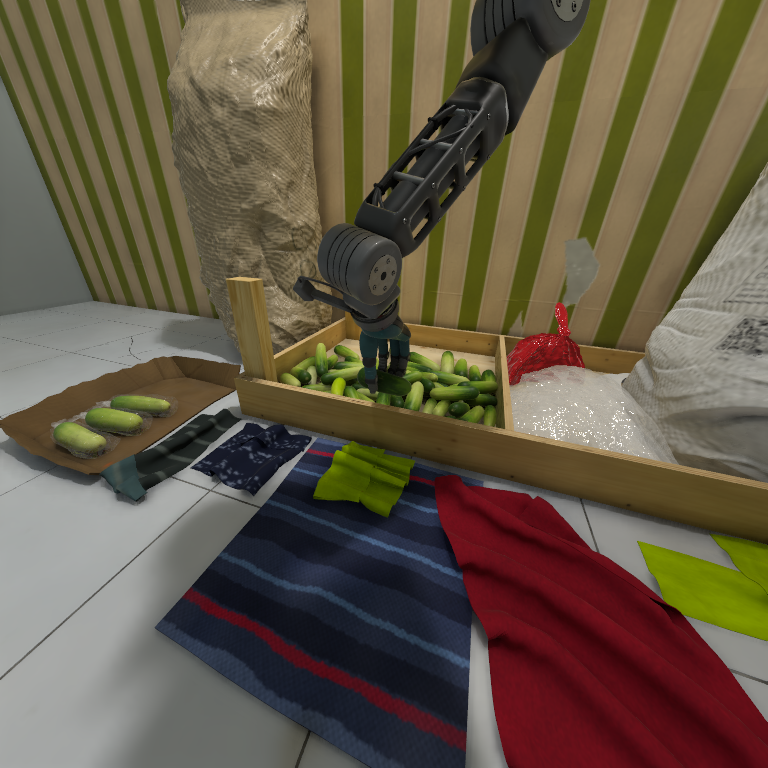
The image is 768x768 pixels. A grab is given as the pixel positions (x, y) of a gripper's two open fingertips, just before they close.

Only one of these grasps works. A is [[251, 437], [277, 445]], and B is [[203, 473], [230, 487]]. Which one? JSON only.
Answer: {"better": "A", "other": "off_balance"}

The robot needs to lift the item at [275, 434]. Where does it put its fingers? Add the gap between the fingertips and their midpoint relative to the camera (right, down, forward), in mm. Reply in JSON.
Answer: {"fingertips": [[246, 438], [275, 448]], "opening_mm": 77, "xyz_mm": [-249, 120, 590]}

